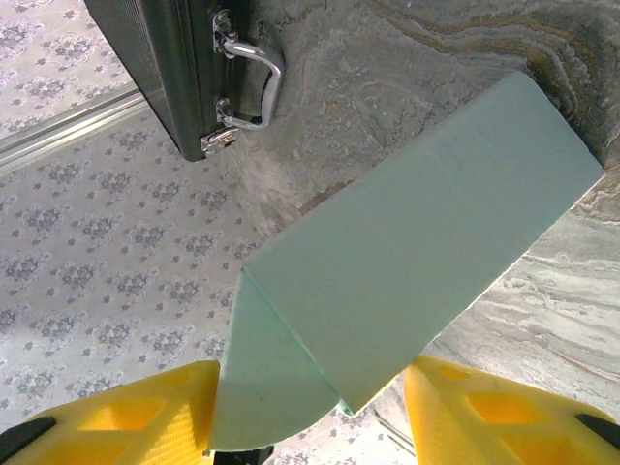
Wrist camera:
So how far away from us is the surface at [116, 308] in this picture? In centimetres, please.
roughly 63.2 centimetres
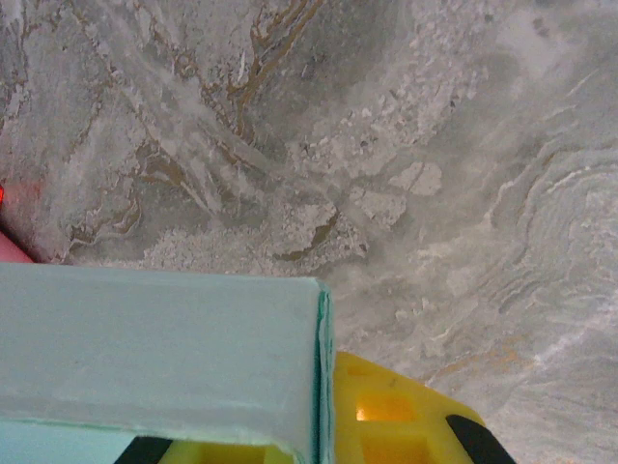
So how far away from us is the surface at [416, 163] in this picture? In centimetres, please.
roughly 12.2 centimetres
